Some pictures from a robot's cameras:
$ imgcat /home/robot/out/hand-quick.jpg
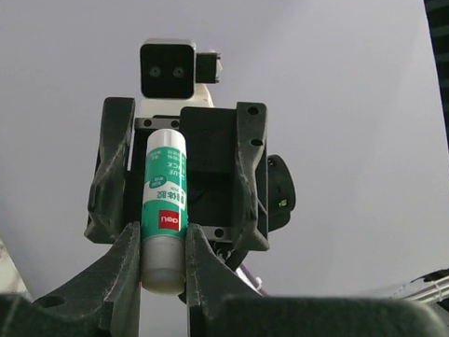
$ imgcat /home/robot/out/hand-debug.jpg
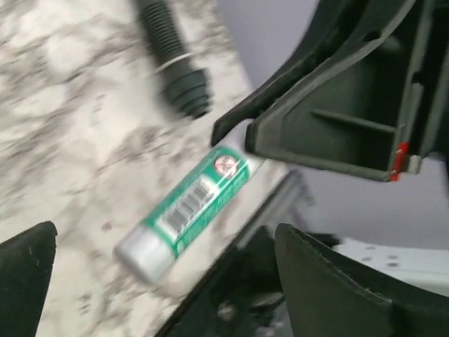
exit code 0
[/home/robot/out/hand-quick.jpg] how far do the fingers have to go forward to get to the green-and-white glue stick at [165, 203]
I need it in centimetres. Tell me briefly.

Estimated 0.7 centimeters.

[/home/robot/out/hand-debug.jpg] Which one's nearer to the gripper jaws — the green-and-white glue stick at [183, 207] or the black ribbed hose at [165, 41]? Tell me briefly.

The nearer one: the green-and-white glue stick.

